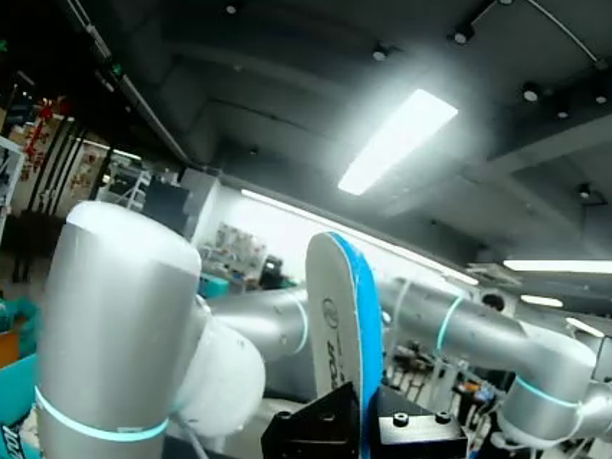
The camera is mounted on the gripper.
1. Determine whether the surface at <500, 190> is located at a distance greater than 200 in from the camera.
no
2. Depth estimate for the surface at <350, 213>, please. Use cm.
454.7 cm
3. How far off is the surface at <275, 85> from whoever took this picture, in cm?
288.1 cm
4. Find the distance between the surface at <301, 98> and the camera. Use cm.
293.9 cm
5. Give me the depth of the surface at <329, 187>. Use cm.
460.3 cm
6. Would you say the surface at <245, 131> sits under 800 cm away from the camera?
yes
